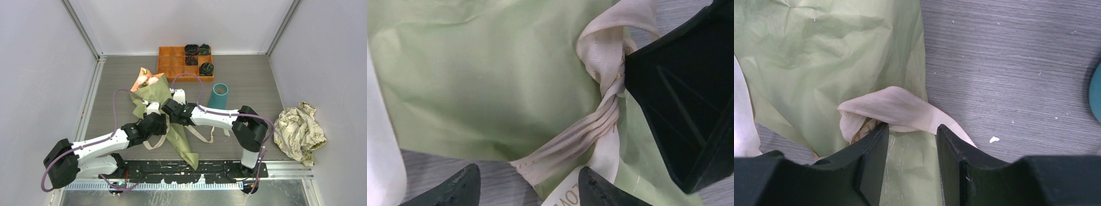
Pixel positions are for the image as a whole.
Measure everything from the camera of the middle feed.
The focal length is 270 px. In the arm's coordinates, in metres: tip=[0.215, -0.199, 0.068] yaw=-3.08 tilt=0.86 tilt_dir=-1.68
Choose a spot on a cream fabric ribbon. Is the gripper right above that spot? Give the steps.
Cream fabric ribbon: at (590, 129)
Where the gripper would land: (525, 171)
Error right in the picture ≈ 0.032 m
Error up in the picture ≈ 0.023 m
Picture right, in the arm's axes = (cos(yaw), sin(yaw)) = (cos(-3.08), sin(-3.08)) = (-0.998, -0.062)
Picture up, in the arm's axes = (-sin(yaw), cos(yaw)) = (0.062, -0.998)
Move = error right × picture right + error up × picture up = 0.032 × (-0.998, -0.062) + 0.023 × (0.062, -0.998) = (-0.031, -0.025) m
New position = tip + move = (0.215, -0.199) + (-0.031, -0.025) = (0.184, -0.224) m
Length of the move = √((-0.031)² + (-0.025)²) = 0.040 m
Lined up (within 0.02 m)? 0.040 ≥ 0.02, so no
